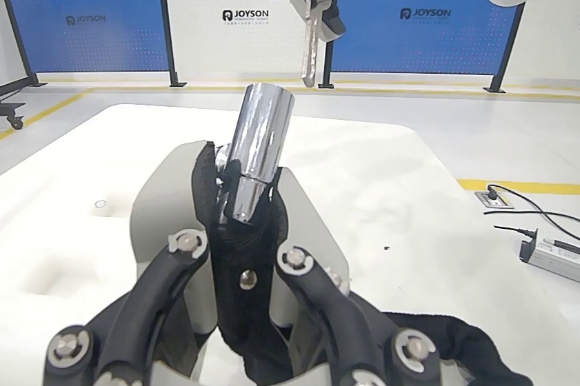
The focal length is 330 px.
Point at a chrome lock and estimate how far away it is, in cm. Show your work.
Location: (258, 143)
Edges: (235, 217), (274, 85)
Size in the image = √((274 − 235)² + (217 − 85)²) = 138 px
Actual size ≈ 5.0 cm
Distance = focal length × actual size ÷ size in the image = 330 × 5.0 ÷ 138 = 12.0 cm
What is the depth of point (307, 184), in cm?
42.3
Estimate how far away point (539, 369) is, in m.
0.21
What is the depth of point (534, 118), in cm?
226.2
